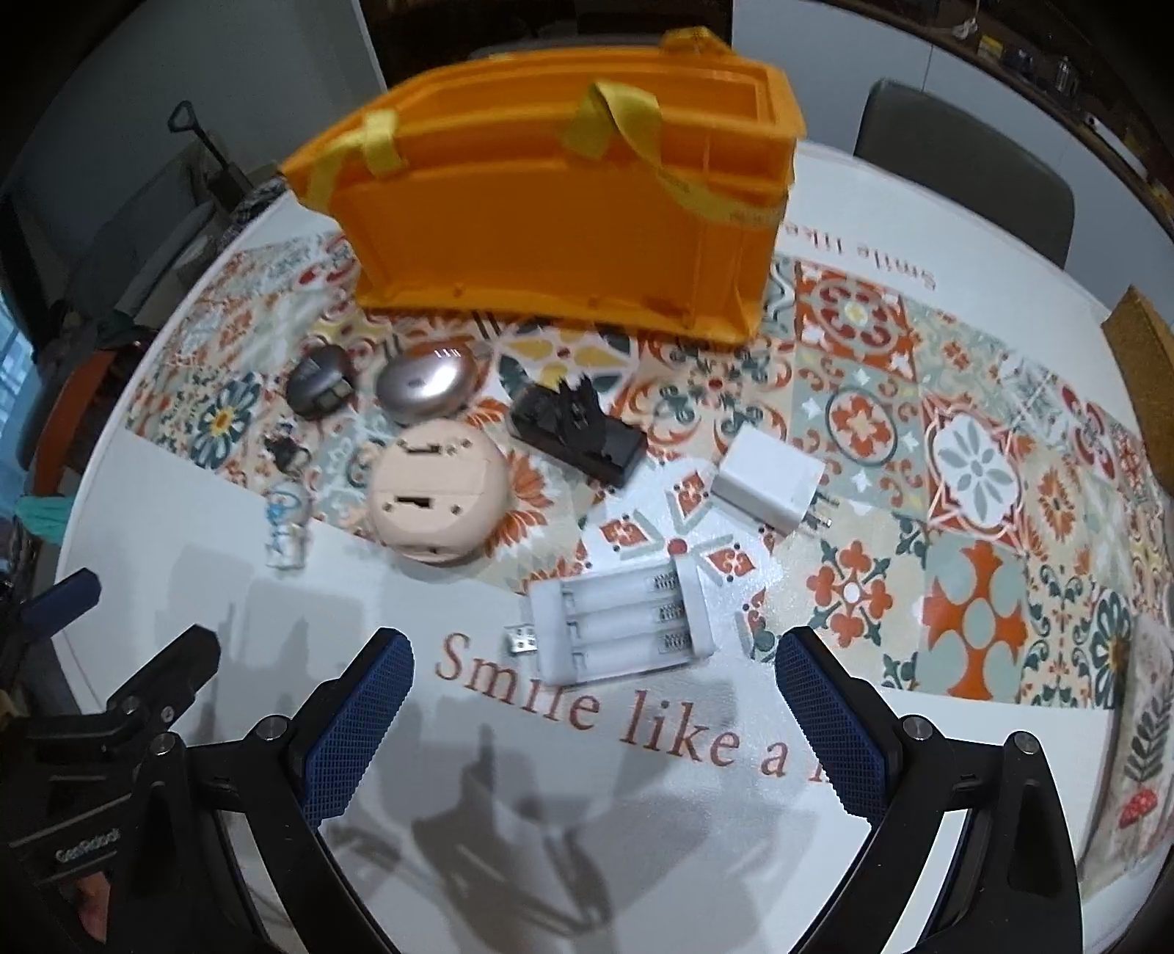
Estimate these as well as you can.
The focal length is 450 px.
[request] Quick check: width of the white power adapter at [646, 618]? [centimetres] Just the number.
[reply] 4.7
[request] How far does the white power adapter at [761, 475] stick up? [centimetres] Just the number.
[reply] 2.5
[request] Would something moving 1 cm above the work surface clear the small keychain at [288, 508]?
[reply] No.
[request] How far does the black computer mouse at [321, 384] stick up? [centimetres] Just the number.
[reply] 2.9
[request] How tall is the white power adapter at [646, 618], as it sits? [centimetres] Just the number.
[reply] 1.6
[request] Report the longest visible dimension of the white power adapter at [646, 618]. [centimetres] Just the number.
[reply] 8.9
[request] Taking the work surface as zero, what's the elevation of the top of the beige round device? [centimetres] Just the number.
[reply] 3.7
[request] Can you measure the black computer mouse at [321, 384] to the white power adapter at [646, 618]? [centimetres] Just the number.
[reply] 23.9
